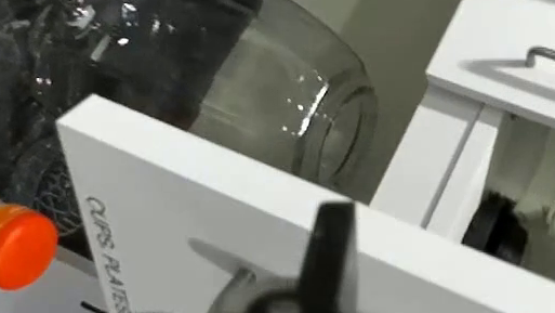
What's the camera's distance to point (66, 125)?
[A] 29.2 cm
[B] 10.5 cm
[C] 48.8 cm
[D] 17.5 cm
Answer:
A
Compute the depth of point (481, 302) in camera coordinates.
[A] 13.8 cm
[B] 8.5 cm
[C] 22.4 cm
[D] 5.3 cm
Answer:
C
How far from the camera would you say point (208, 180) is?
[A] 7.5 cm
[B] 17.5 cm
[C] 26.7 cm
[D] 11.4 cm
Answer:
C
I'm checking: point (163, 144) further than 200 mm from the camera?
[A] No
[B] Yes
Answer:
B
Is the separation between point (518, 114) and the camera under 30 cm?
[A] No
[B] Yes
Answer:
A
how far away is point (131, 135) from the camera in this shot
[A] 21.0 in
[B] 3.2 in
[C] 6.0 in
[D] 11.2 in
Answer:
D
